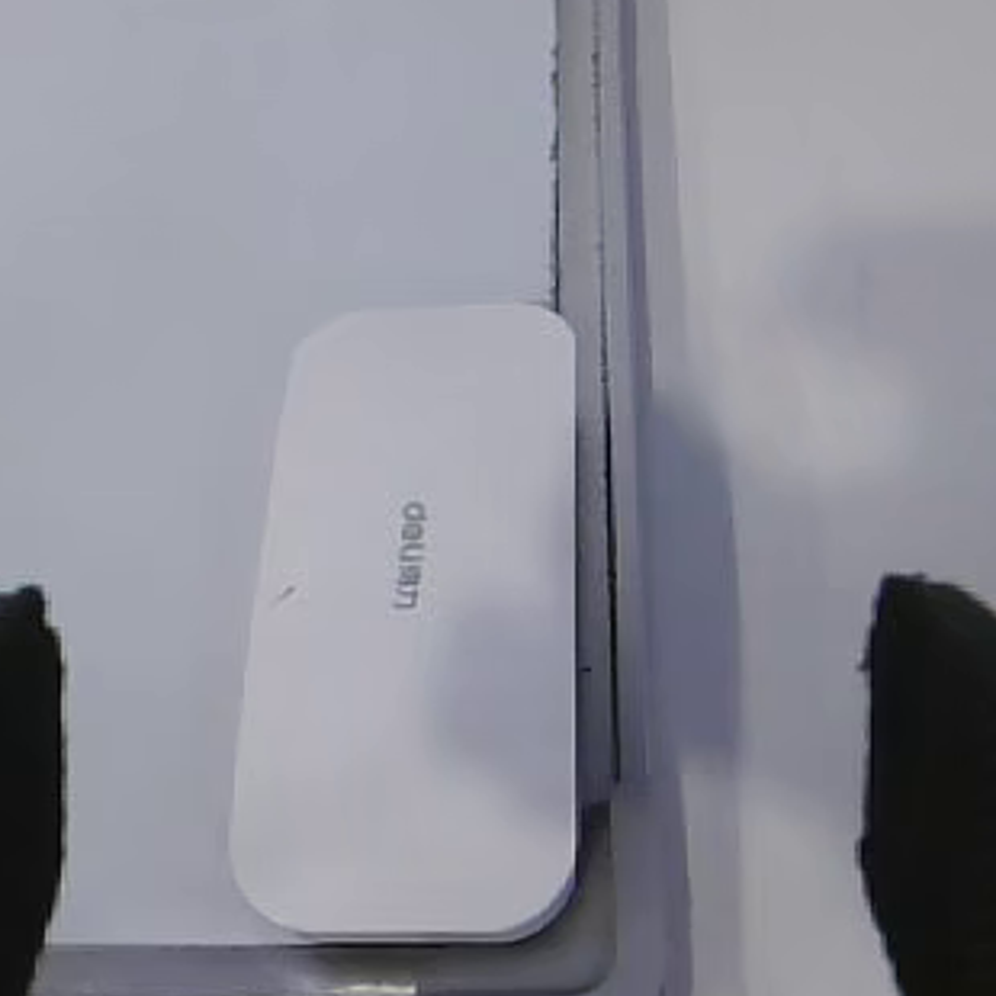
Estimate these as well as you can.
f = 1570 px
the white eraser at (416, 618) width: 6.0 centimetres
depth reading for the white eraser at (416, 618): 29.0 centimetres
